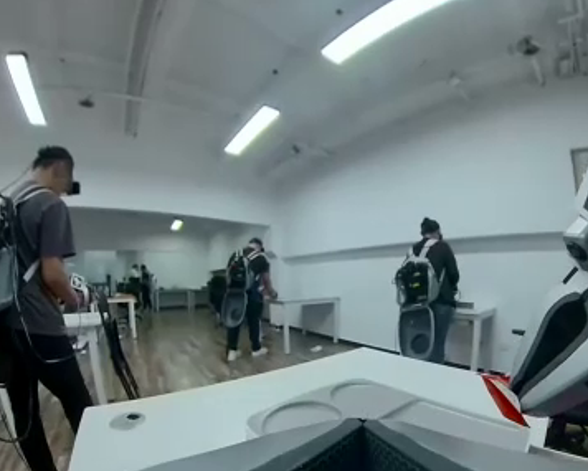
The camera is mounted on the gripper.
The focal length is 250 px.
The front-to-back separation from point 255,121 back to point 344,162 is 2.5ft.
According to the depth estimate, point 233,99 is 11.0ft from the camera.
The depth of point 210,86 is 10.2ft.
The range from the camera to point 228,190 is 15.0ft.
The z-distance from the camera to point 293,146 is 12.5ft.
